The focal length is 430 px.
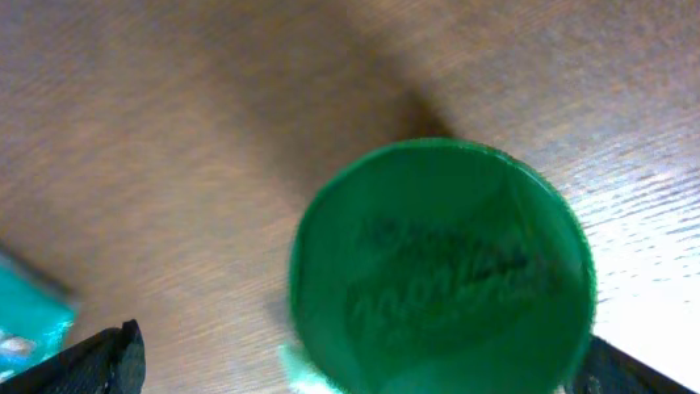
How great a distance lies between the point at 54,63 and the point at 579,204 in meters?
0.234

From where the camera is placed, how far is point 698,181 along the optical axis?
159mm

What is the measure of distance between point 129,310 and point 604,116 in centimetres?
24.3

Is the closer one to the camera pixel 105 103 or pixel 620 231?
pixel 620 231

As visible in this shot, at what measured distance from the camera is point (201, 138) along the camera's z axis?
189mm

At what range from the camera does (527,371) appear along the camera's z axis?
0.089 meters

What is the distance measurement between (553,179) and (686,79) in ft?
0.176

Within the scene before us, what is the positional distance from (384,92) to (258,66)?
0.174 feet

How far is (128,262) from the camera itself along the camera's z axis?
0.218 meters

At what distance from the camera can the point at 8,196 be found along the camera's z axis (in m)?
0.219

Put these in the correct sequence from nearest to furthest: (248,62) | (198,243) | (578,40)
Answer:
1. (578,40)
2. (248,62)
3. (198,243)

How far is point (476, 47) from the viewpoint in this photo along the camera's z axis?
158 mm

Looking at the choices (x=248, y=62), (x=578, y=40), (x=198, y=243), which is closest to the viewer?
(x=578, y=40)

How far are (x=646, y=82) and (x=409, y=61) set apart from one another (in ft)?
0.276

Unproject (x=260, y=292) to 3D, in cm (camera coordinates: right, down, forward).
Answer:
(-4.4, 4.7, 20.9)

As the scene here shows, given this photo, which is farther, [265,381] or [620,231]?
[265,381]

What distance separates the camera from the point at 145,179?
0.200 metres

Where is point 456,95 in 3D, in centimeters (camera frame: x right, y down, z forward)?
(4.1, -3.9, 16.4)

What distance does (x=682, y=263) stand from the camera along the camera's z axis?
0.169 metres

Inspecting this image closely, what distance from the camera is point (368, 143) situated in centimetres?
17.6

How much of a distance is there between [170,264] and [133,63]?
97 millimetres

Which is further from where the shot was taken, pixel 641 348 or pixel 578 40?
pixel 641 348

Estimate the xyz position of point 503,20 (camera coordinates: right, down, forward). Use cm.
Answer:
(5.5, -6.3, 15.3)
